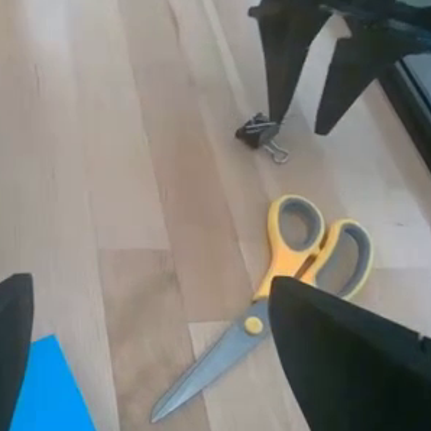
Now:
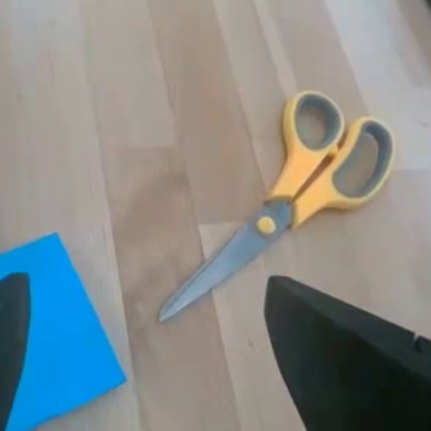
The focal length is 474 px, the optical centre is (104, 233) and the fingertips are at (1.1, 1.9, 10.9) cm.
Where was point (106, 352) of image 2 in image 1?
out of view
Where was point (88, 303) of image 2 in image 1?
[83, 405]
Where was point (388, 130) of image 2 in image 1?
[365, 231]
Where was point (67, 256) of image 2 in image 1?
[63, 359]
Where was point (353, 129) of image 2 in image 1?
[333, 230]
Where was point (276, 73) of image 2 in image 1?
[262, 179]
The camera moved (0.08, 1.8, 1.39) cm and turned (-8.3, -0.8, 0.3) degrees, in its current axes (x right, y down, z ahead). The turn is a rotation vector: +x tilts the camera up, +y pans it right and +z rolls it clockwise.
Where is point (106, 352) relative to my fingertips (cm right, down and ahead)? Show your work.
Same point in image 1: out of view, so can't triangulate
Estimated depth ≈ 20.3 cm
Right of the camera = (x - centre x) · depth / focal length = (106 - 104) · 20.3 / 474 = 0.1 cm
Down from the camera = (y - centre y) · depth / focal length = (352 - 233) · 20.3 / 474 = 5.1 cm
From the fingertips = (right, down, depth) - fingertips = (0.1, 5.1, 20.3) - (1.1, 1.9, 10.9) = (-1.0, 3.2, 9.4) cm
Would the fingertips close on that exact spot? no
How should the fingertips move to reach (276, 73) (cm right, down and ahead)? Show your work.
Same point in image 1: (262, 179)
Lens distortion: small
Corrected for the turn = (262, 179) rotated by (8.3, 0.8, -0.3) degrees = (273, 106)
Disparity in y = 106 - 73 = 33 px
Pixels from centre = 106 - 233 = -127 px
Depth = (focal length · move down - pixels from centre · move ahead) / disparity = (474 · 1.8 - (-127) · 1.39) / 33 = (853.2 - (-176.53)) / 33 = 1029.73 / 33 = 31.2 cm
Right of the camera ≈ 11.5 cm
Down from the camera ≈ -10.6 cm
From the fingertips = (right, down, depth) - fingertips = (11.5, -10.6, 31.2) - (1.1, 1.9, 10.9) = (10.4, -12.5, 20.3) cm
Would the fingertips close on that exact spot? no
